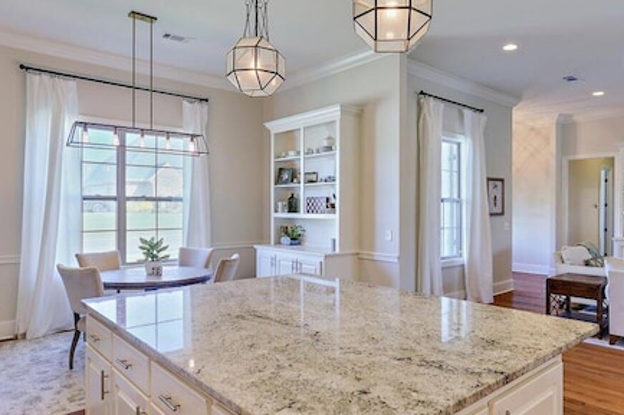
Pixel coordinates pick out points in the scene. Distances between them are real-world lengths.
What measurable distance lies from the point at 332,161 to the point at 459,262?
86.8 inches

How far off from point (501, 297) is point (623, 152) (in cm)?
382

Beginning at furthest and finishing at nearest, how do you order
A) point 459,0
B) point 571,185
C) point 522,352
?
point 571,185 → point 459,0 → point 522,352

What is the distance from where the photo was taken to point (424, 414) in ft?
3.37

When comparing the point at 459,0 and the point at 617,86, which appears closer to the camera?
the point at 459,0

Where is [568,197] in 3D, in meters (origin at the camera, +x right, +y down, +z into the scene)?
(5.13, -0.20, 8.59)

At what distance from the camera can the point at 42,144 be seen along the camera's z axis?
489 centimetres

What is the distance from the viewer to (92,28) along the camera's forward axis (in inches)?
178

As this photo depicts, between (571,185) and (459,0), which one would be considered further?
(571,185)

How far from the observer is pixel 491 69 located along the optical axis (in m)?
5.51

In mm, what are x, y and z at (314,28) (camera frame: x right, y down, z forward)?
(33, -1749, 4392)

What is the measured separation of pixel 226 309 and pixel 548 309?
4217 millimetres

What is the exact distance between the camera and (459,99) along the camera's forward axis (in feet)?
19.6

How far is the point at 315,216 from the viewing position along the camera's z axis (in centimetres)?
530

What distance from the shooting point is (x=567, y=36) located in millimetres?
4414

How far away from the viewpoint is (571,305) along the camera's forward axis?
555 cm

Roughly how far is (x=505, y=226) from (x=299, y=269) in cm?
375

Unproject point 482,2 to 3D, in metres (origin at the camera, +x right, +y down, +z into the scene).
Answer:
(1.46, -1.75, 3.75)

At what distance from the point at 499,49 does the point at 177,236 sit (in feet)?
14.6

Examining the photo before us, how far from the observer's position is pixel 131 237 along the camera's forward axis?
218 inches

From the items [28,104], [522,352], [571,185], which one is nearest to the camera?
[522,352]

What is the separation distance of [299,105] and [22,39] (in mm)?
3050

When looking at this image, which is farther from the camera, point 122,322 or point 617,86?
point 617,86
